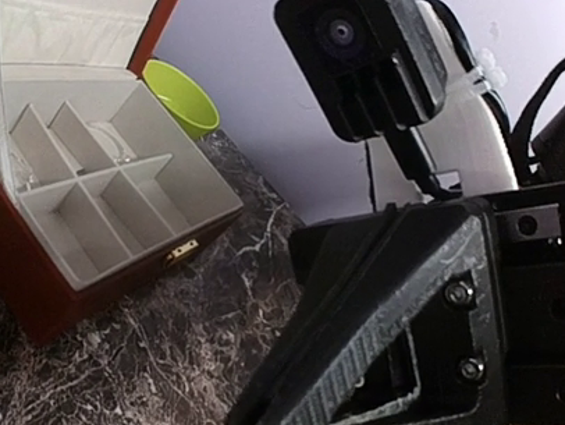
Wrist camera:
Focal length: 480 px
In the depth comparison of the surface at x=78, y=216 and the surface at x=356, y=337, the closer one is the surface at x=356, y=337.
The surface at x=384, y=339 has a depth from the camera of 9.7 centimetres.
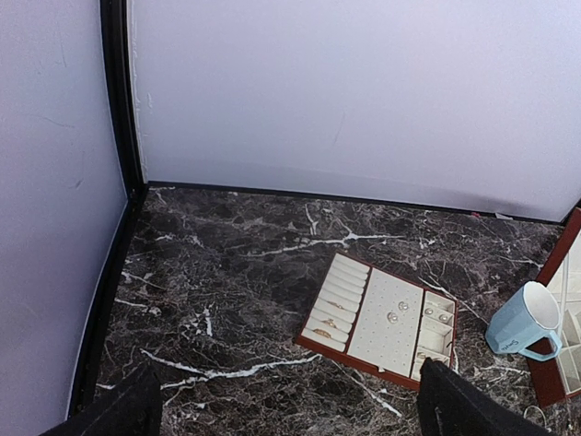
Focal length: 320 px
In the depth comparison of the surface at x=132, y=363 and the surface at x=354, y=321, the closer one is the surface at x=132, y=363.
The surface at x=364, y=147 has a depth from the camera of 54.0 centimetres.
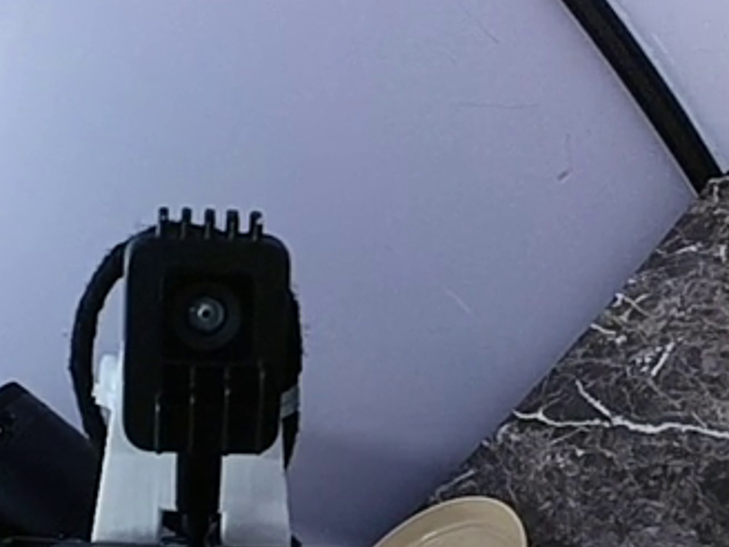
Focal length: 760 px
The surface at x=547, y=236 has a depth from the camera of 78.2 centimetres.
